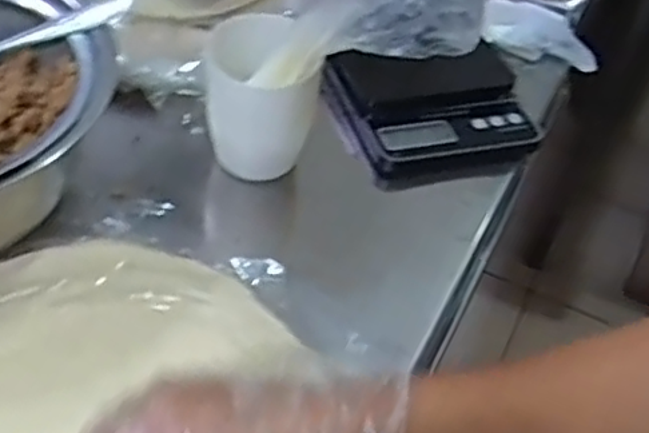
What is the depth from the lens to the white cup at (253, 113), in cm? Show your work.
Opposite edges: (261, 12), (261, 182)
Real span parallel to the image plane ≈ 11.3 cm
Span in pixels = 182 - 12 = 170 px
Focal length ≈ 800 px
Distance from the camera = focal length × real span / span in pixels = 800 × 11.3 / 170 = 53.2 cm
